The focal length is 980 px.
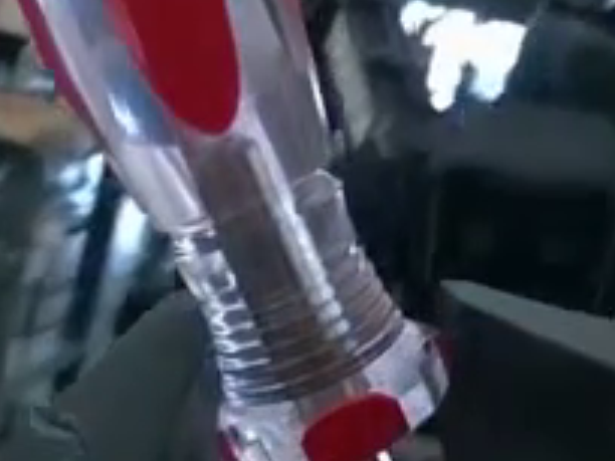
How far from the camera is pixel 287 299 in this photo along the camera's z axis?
102mm

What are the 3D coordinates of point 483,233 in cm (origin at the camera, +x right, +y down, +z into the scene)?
(4.3, 0.0, 24.6)

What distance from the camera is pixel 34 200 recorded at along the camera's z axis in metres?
2.16

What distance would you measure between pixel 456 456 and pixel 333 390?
0.01 meters

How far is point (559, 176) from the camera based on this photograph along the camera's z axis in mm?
238

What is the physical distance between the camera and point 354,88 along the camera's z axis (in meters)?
0.44

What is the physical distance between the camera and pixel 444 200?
244 millimetres

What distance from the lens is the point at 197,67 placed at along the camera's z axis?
0.312ft

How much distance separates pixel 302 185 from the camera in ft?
0.33

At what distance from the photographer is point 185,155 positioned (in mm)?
97

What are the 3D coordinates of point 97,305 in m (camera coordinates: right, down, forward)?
(-0.617, 0.217, 2.861)

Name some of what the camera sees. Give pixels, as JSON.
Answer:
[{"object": "glossy red-and-clear screwdriver", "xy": [161, 34]}]

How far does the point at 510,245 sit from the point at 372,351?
0.15m
